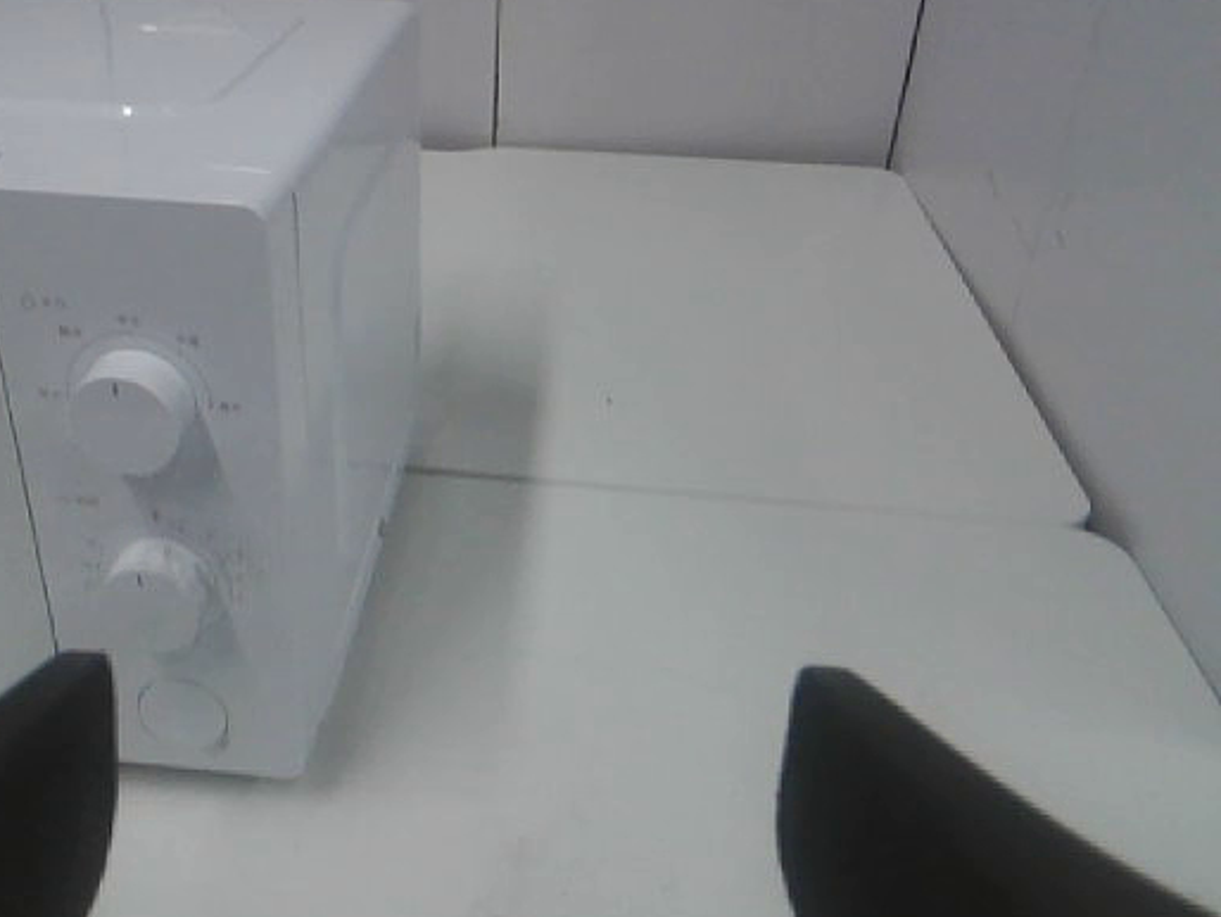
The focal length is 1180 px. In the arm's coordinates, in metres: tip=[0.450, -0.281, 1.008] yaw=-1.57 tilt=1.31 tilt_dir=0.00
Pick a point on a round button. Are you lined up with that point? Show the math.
Round button: at (131, 400)
Spot straight below the gripper: below the picture
Gap right in the picture ≈ -0.096 m
Gap up in the picture ≈ 0.227 m
Picture right, in the arm's axes = (cos(yaw), sin(yaw)) = (cos(-1.57), sin(-1.57)) = (0.001, -1.000)
Picture up, in the arm's axes = (-sin(yaw), cos(yaw)) = (1.000, 0.001)
Move = gap right × picture right + gap up × picture up = -0.096 × (0.001, -1.000) + 0.227 × (1.000, 0.001) = (0.227, 0.096) m
New position = tip + move = (0.450, -0.281) + (0.227, 0.096) = (0.677, -0.185) m
Distance to move = √(0.227² + 0.096²) = 0.246 m
Lined up (within 0.02 m)? 0.246 ≥ 0.02, so no
